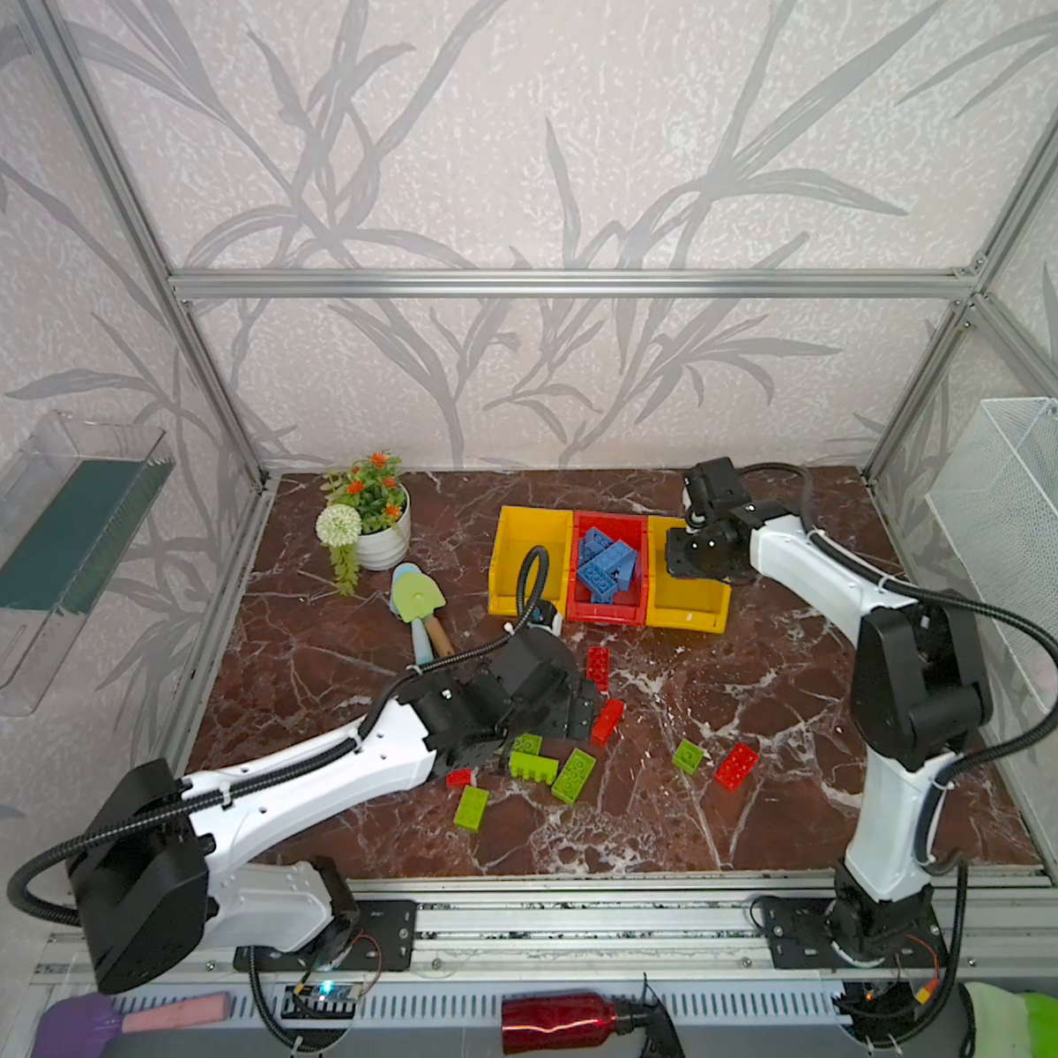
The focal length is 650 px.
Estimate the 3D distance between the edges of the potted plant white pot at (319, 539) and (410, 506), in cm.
14.8
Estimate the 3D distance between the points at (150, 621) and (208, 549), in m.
0.200
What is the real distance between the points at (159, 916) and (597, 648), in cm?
68.4
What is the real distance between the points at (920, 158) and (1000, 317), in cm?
25.4
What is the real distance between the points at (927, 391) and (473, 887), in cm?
103.6
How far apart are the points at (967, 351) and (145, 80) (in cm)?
119.9
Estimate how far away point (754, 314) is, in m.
1.030
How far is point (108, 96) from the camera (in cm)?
78.6
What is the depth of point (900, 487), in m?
1.200
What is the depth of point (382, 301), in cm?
100.1
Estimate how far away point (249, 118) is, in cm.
80.9
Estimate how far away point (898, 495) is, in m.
1.213
